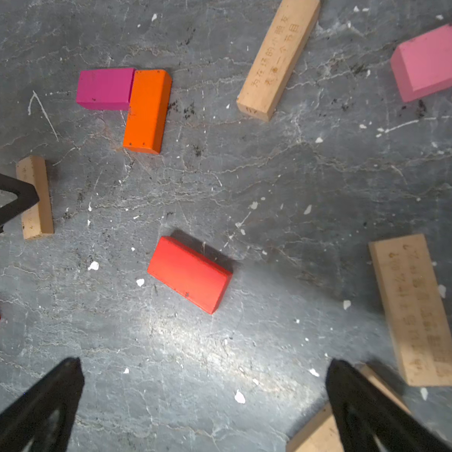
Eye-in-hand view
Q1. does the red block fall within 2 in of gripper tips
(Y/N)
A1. N

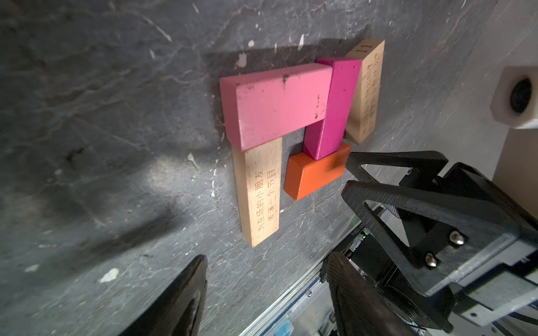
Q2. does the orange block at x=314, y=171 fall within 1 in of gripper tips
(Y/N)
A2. N

